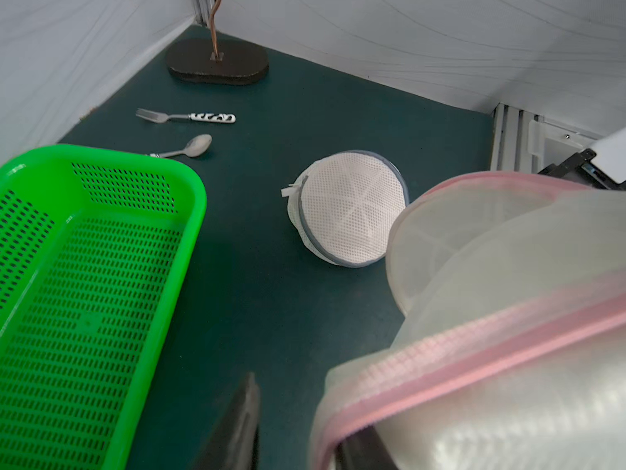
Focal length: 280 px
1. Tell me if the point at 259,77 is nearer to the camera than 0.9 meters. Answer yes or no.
yes
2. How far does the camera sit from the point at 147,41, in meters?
The camera is separated from the point at 147,41 by 0.591 meters.
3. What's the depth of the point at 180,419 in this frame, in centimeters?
The camera is separated from the point at 180,419 by 30.7 centimeters.
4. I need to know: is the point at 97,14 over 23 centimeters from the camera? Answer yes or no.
yes
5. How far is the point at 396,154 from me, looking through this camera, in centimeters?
The z-distance from the camera to the point at 396,154 is 52.0 centimeters.
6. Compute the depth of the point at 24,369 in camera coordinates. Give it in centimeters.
The point at 24,369 is at a depth of 30.2 centimeters.
